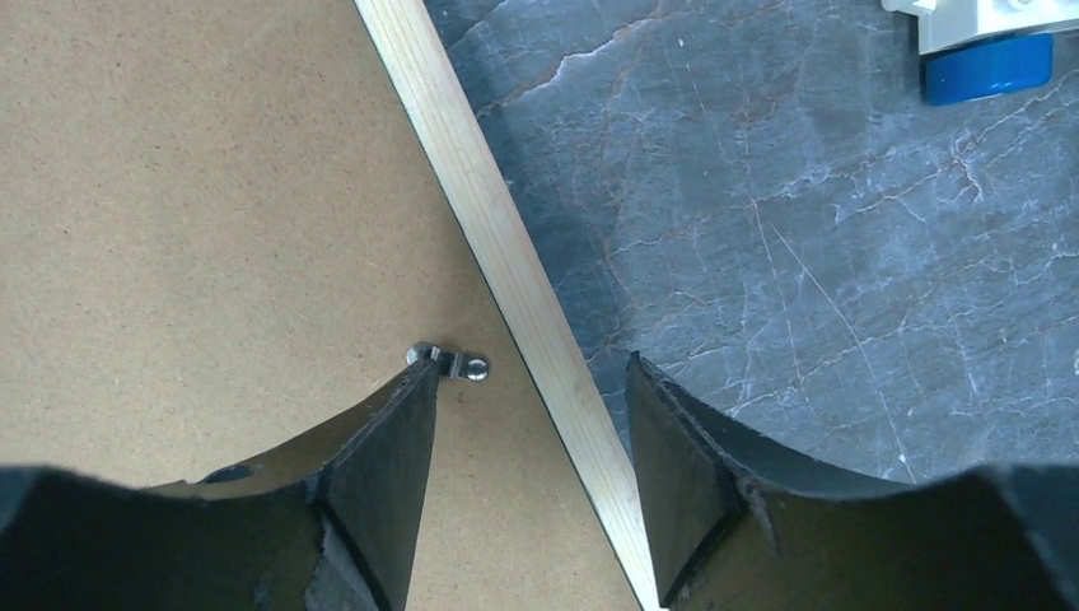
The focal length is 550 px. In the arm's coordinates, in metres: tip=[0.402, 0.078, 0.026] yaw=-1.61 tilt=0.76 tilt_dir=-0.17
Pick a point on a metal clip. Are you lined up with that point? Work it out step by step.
Metal clip: at (462, 365)
Where the gripper would land if it went straight down: (525, 356)
Offset right in the image ≈ -0.018 m
Offset up in the image ≈ -0.002 m
Image right, in the arm's axes = (cos(yaw), sin(yaw)) = (cos(-1.61), sin(-1.61)) = (-0.039, -0.999)
Image up, in the arm's axes = (-sin(yaw), cos(yaw)) = (0.999, -0.039)
Move = offset right × image right + offset up × image up = -0.018 × (-0.039, -0.999) + (-0.002) × (0.999, -0.039) = (-0.001, 0.018) m
New position = tip + move = (0.402, 0.078) + (-0.001, 0.018) = (0.401, 0.096) m
Distance to move = √((-0.001)² + 0.018²) = 0.018 m
Lined up (within 0.02 m)? 0.018 < 0.02, so yes
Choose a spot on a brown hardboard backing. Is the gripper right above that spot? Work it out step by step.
Brown hardboard backing: at (237, 257)
Where the gripper would land if it went straight down: (525, 356)
Offset right in the image ≈ -0.079 m
Offset up in the image ≈ 0.030 m
Image right, in the arm's axes = (cos(yaw), sin(yaw)) = (cos(-1.61), sin(-1.61)) = (-0.039, -0.999)
Image up, in the arm's axes = (-sin(yaw), cos(yaw)) = (0.999, -0.039)
Move = offset right × image right + offset up × image up = -0.079 × (-0.039, -0.999) + 0.030 × (0.999, -0.039) = (0.033, 0.078) m
New position = tip + move = (0.402, 0.078) + (0.033, 0.078) = (0.435, 0.156) m
Distance to move = √(0.033² + 0.078²) = 0.085 m
Lined up (within 0.02 m)? 0.085 ≥ 0.02, so no
